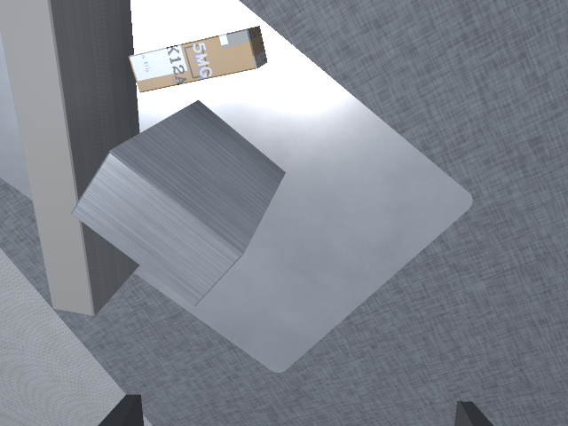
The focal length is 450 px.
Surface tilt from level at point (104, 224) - 0 deg
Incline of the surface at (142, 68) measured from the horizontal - 0 deg
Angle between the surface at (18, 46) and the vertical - 90 deg
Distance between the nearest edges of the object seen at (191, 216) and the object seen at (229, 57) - 1.4cm
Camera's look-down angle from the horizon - 63 deg
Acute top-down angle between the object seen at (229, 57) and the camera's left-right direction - 12 deg
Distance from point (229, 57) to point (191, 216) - 10.1cm
